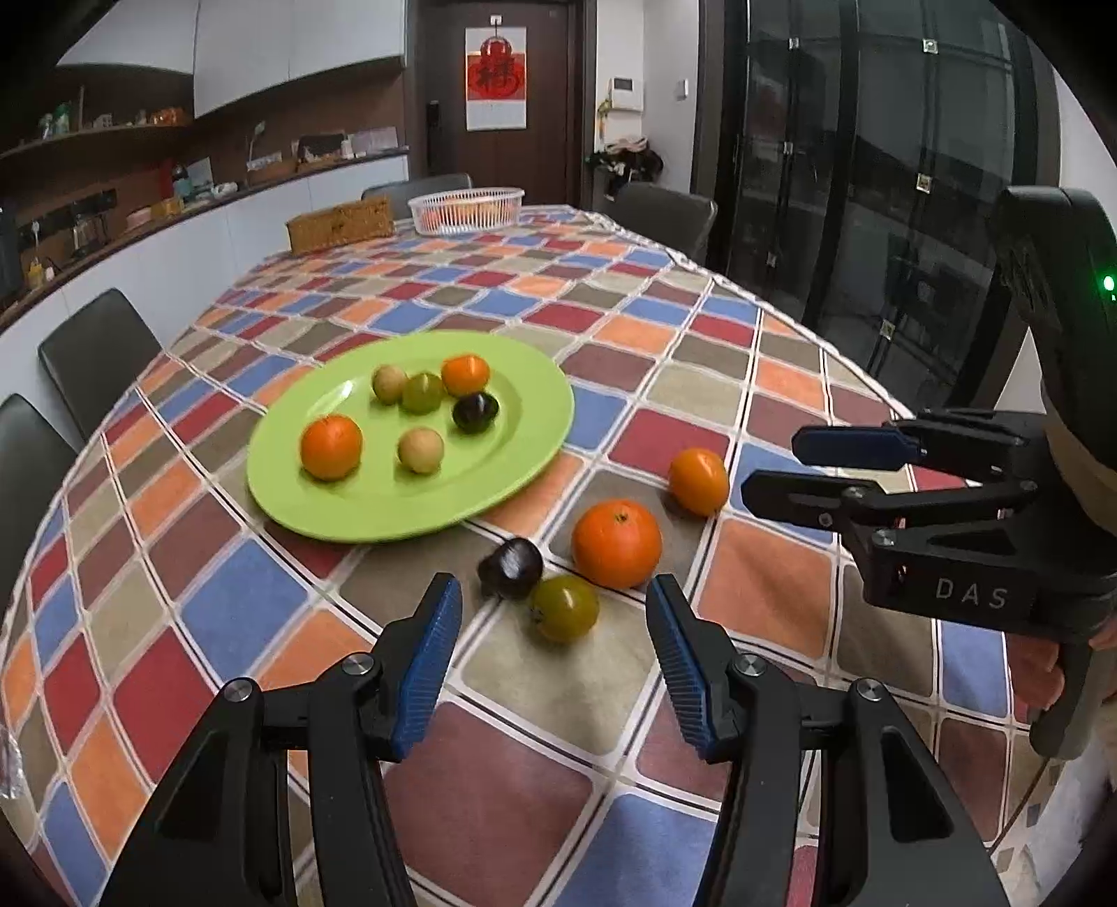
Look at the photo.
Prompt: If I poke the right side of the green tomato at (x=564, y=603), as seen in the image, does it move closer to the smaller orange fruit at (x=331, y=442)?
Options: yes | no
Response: yes

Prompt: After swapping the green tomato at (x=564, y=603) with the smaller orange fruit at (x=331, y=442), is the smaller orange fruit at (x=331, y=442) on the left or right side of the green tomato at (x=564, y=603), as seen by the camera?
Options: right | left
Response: right

